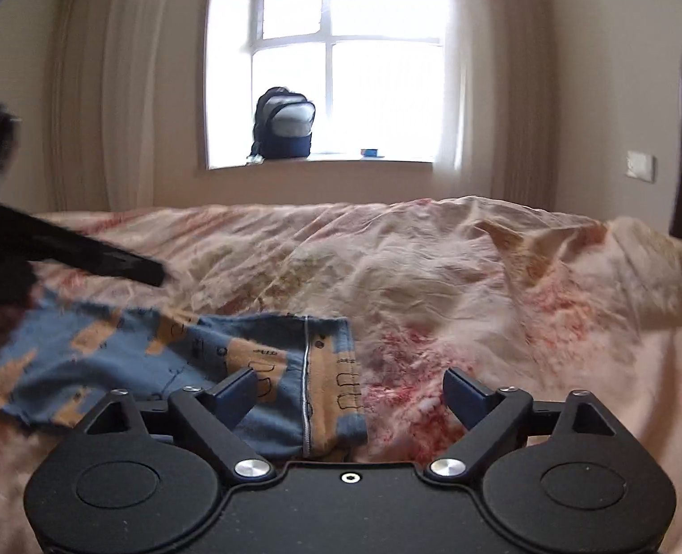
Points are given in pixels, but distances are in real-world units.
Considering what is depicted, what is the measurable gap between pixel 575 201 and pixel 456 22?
100.1 centimetres

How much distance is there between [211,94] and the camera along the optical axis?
159.0 centimetres

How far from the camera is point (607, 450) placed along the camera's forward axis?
4.7cm

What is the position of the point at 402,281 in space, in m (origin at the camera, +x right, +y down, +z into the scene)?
(0.056, 0.004, 0.304)

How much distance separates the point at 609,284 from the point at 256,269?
0.401 metres

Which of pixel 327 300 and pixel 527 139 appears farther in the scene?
pixel 527 139

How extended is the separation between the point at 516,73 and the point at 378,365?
1.585 meters

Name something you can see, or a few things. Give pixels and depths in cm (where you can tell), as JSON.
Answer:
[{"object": "backpack", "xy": [285, 124], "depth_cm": 165.7}, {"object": "bed", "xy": [459, 270], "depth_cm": 32.0}, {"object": "window", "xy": [347, 73]}, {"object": "pants", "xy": [177, 359], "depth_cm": 22.6}]

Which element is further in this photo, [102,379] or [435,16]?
[435,16]

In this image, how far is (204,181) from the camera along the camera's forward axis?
1.707 m

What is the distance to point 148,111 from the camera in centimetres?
150.7

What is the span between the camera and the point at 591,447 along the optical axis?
0.161 feet

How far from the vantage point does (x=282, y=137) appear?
168.6 cm

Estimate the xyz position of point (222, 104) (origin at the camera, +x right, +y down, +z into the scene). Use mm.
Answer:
(-716, -1042, 1733)

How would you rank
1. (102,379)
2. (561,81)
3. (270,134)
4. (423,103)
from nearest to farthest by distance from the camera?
(102,379) < (561,81) < (270,134) < (423,103)

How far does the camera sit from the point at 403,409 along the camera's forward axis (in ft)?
0.604

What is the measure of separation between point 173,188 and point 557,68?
2147mm

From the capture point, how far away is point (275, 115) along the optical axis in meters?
1.621
